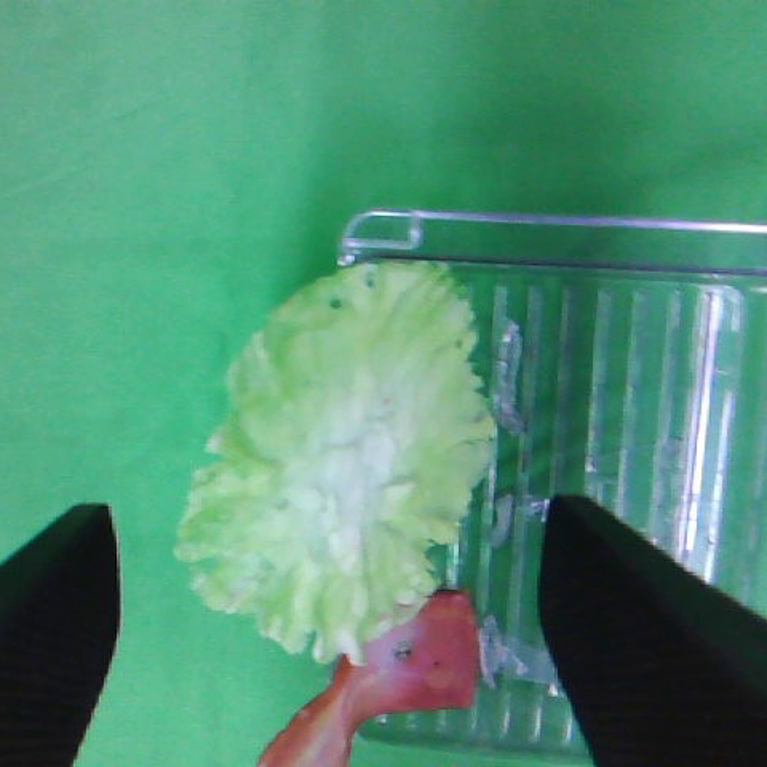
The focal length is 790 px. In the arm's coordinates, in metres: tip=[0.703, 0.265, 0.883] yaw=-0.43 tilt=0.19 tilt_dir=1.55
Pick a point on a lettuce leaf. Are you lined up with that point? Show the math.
Lettuce leaf: pixel (352, 446)
Spot straight below the gripper: (345, 402)
Gap right in the picture ~ 0.002 m
Gap up in the picture ~ -0.014 m
Picture right, in the arm's axes = (cos(yaw), sin(yaw)) = (cos(-0.43), sin(-0.43)) = (0.909, -0.417)
Picture up, in the arm's axes = (-sin(yaw), cos(yaw)) = (0.417, 0.909)
Move = gap right * picture right + gap up * picture up = 0.002 * (0.909, -0.417) + (-0.014) * (0.417, 0.909) = (-0.004, -0.014) m
Target = tip + move = (0.703, 0.265) + (-0.004, -0.014) = (0.699, 0.251) m
Length of the move = sqrt((-0.004)**2 + (-0.014)**2) = 0.015 m
Lined up (within 0.02 m)? 0.015 < 0.02, so yes
